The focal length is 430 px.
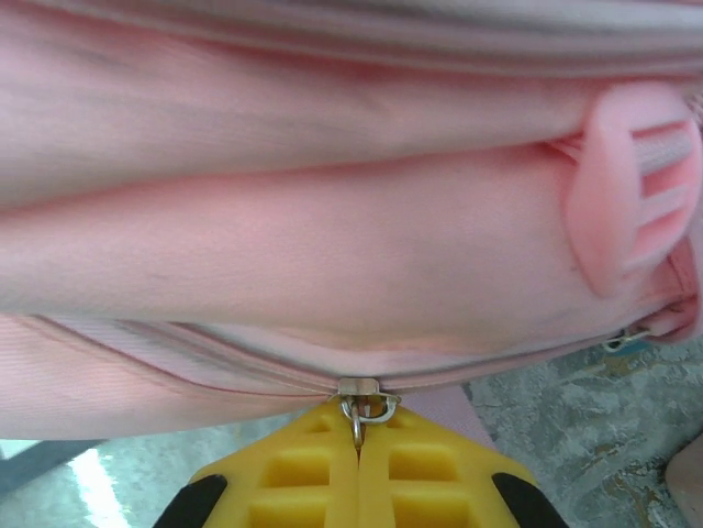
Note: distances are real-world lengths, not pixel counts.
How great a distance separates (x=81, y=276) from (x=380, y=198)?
49mm

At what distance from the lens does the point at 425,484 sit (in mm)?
61

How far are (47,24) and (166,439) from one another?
136 mm

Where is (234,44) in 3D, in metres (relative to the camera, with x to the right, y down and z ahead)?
(-0.017, -0.032, 0.062)

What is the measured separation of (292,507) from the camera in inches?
2.30

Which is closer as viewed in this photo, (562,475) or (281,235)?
(281,235)

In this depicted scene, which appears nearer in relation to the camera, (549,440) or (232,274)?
(232,274)

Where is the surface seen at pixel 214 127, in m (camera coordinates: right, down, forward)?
(-0.020, -0.019, 0.061)

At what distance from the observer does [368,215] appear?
0.073 metres

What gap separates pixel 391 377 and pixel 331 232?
0.033 m

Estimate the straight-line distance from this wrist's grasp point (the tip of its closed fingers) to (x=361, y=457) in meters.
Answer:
0.026

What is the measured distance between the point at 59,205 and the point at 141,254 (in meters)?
0.014

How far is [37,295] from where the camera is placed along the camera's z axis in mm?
67

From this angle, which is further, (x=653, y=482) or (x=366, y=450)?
(x=653, y=482)

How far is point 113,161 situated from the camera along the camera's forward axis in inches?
2.39

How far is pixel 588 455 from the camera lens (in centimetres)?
17.2

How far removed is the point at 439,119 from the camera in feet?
0.225

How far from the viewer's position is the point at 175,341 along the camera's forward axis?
0.081 m

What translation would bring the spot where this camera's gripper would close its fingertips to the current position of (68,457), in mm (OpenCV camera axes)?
(-96, 29, 48)

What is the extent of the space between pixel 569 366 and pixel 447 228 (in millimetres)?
134

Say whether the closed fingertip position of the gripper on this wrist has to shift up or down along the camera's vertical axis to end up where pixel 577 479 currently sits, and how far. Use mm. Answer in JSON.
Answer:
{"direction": "down", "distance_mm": 50}

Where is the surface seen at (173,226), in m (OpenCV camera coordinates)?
(-0.028, -0.006, 0.067)

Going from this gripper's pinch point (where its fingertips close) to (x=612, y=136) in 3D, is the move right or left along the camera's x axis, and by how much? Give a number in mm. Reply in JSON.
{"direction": "right", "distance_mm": 45}

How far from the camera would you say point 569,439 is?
172 mm
